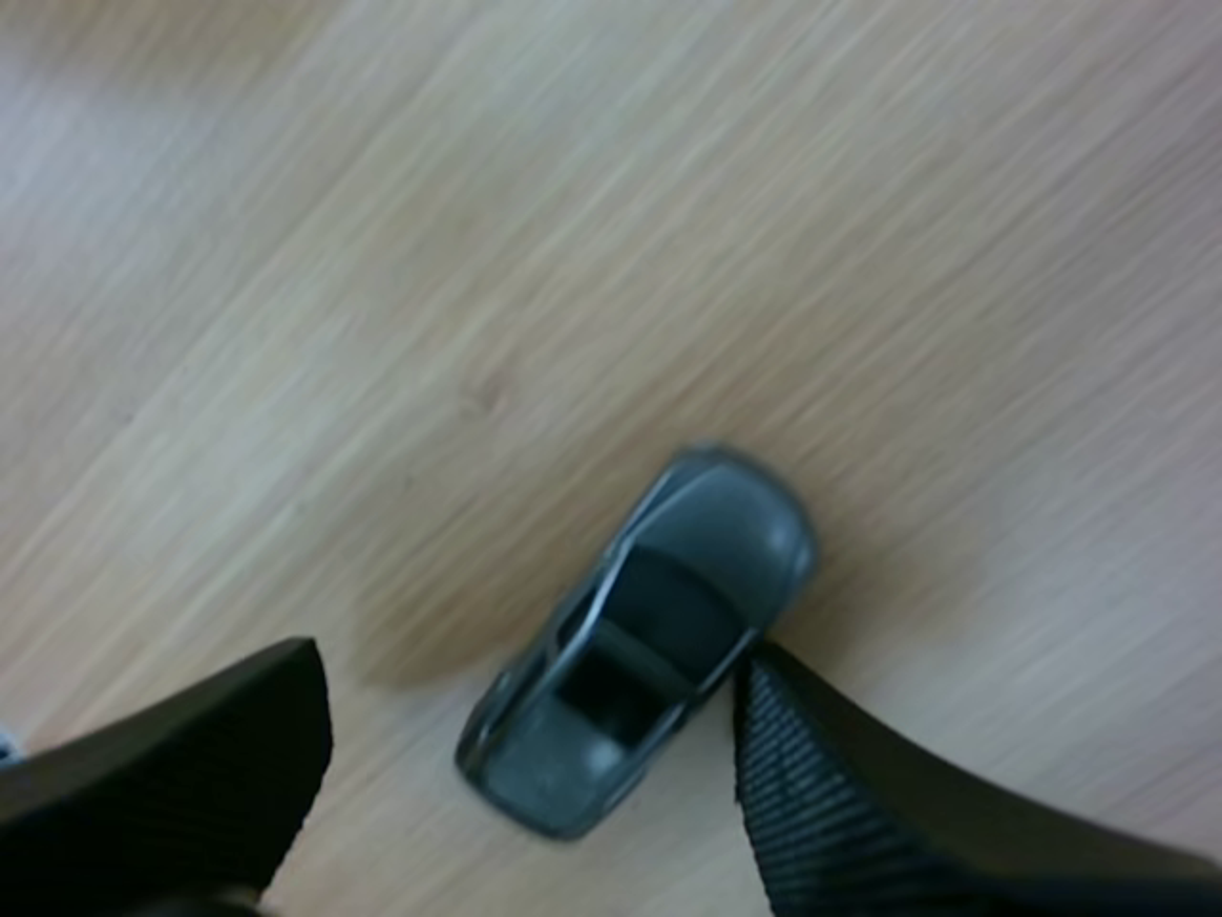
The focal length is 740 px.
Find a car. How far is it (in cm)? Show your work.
Pixel: (715, 553)
Edges: (504, 812), (776, 476)
Size in pixels = √((776 − 504)² + (812 − 476)²) = 432 px
Physical size ≈ 6.6 cm
Depth = focal length × physical size ÷ size in pixels = 740 × 6.6 ÷ 432 = 11.3 cm
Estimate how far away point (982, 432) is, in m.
0.111
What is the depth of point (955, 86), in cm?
10.5
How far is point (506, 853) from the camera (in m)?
0.134
